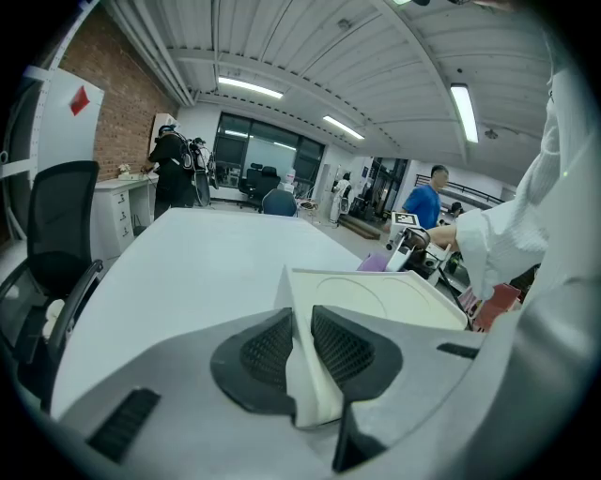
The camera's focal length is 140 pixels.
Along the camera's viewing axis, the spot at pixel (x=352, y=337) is 6.7 centimetres out.
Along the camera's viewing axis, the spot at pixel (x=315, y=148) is 451.2 centimetres out.
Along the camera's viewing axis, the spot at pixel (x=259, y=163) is 399.2 centimetres out.
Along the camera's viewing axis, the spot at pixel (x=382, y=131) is 284.8 centimetres out.
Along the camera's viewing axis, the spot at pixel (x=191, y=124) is 253.1 centimetres out.
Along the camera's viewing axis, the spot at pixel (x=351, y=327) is 7.1 centimetres out.
